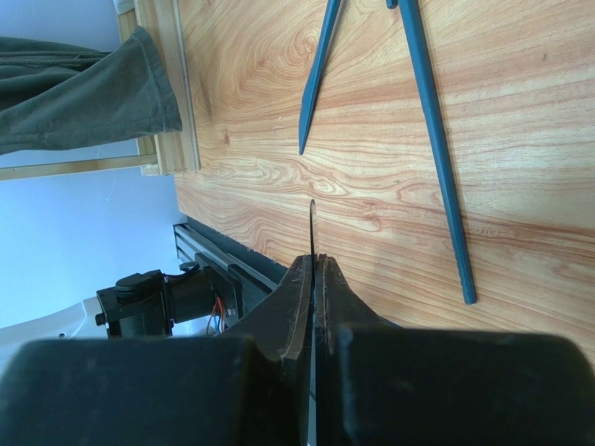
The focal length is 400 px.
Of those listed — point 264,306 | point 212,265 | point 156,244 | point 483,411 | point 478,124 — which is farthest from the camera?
point 156,244

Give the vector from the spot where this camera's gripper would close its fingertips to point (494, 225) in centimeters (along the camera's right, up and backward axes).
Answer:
(7.3, 1.6, -0.6)

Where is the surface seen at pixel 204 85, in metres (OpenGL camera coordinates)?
(-0.109, 0.163, -0.477)

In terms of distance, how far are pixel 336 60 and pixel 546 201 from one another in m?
0.146

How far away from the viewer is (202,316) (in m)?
0.535

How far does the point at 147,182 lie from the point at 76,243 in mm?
171

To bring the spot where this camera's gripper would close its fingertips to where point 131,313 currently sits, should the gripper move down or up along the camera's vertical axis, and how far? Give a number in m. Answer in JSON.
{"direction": "down", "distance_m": 0.088}

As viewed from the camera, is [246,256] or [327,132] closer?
[327,132]

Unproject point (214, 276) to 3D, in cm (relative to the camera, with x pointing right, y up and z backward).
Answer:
(-10.9, -7.1, -53.3)

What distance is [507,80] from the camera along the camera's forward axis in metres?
0.140

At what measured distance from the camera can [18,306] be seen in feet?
2.427

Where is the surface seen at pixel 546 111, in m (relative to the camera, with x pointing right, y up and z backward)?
(0.084, 0.037, -0.130)

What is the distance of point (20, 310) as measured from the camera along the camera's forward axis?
742 millimetres

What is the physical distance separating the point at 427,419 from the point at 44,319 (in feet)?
1.698

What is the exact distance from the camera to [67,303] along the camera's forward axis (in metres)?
0.773

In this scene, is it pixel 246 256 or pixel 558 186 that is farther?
pixel 246 256

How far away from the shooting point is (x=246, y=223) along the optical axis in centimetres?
42.4

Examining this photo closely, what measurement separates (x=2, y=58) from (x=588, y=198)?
0.675m

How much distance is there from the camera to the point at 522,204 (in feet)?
0.469

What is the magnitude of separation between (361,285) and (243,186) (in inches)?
8.07

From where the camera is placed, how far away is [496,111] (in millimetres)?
146

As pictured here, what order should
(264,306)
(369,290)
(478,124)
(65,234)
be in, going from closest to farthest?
1. (264,306)
2. (478,124)
3. (369,290)
4. (65,234)

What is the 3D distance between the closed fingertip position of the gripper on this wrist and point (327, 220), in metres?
0.125

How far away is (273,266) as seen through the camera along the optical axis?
1.289 feet

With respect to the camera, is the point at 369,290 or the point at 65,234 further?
the point at 65,234

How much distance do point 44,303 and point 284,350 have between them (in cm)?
84.2

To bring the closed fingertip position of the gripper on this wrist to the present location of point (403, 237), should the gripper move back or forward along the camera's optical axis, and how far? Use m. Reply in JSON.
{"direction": "forward", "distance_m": 0.056}
